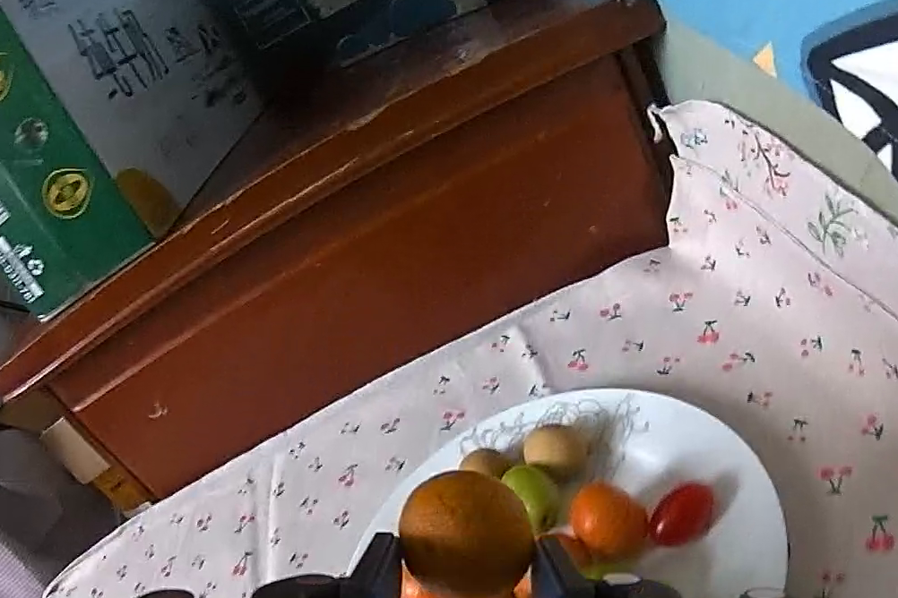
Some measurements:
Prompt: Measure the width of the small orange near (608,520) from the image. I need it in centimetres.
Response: about 3.5 centimetres

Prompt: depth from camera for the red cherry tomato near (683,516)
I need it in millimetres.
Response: about 257 millimetres

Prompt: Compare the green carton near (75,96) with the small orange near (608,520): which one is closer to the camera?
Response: the small orange

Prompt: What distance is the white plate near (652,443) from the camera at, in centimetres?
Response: about 30.4 centimetres

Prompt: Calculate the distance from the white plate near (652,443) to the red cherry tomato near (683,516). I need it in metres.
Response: about 0.054 metres

